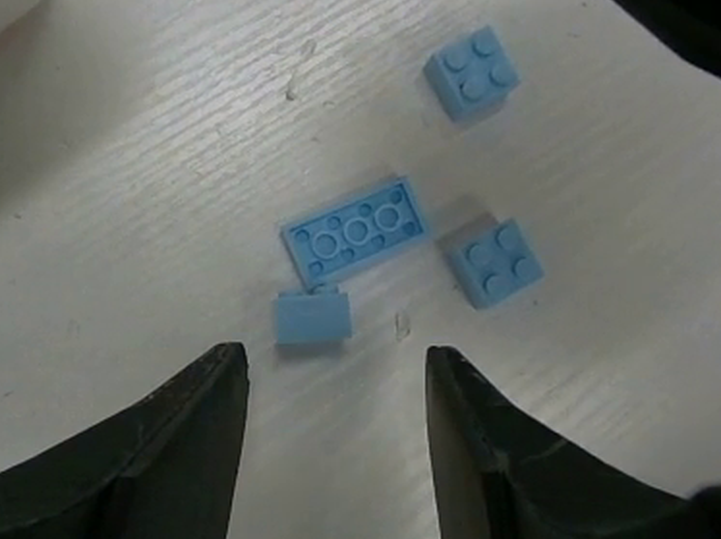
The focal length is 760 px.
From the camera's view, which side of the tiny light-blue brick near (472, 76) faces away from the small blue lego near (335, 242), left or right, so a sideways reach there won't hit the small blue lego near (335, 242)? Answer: right
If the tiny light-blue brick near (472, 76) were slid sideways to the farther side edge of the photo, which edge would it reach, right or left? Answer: left
